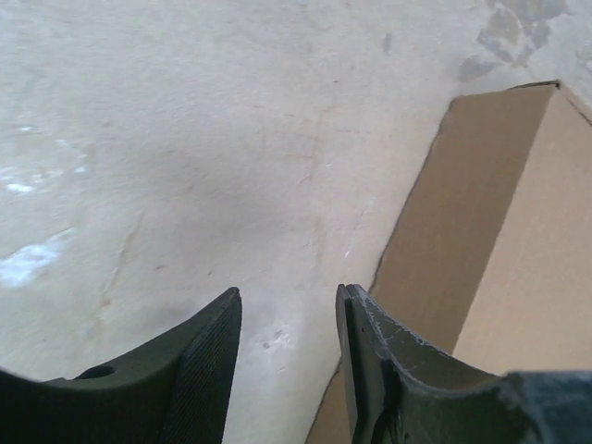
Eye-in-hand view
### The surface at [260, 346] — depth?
Roughly 194mm from the viewpoint.

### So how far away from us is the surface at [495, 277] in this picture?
Approximately 170mm.

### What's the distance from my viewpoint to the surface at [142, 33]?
Roughly 161mm from the viewpoint.

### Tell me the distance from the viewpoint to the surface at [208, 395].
I'd estimate 100mm.

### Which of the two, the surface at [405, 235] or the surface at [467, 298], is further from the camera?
The surface at [405, 235] is further.

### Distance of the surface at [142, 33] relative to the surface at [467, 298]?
Looks like 173mm.

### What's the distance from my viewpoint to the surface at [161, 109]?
167mm from the camera.

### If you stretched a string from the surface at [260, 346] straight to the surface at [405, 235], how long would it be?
That's roughly 95mm.

